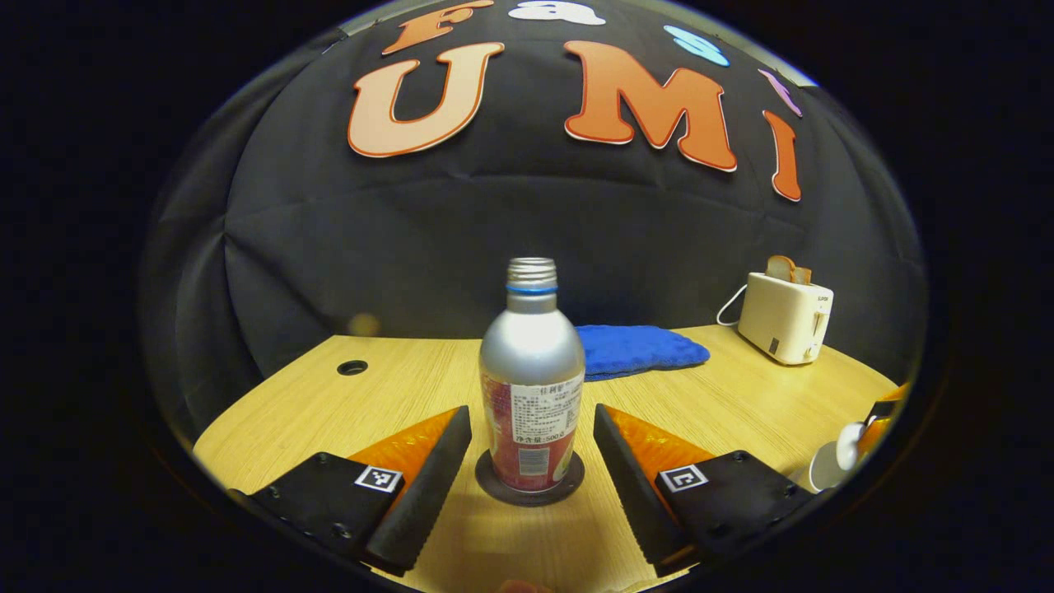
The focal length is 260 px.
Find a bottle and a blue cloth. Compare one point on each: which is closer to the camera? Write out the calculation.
Bottle: pixel (532, 357), depth ≈ 10.6 cm
Blue cloth: pixel (627, 348), depth ≈ 31.7 cm
Comparison: 10.6 < 31.7
Answer: bottle
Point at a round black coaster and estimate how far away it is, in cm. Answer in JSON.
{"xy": [524, 499], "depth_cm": 12.3}
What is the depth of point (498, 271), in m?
0.379
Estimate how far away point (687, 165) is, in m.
0.325
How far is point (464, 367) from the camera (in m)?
0.334
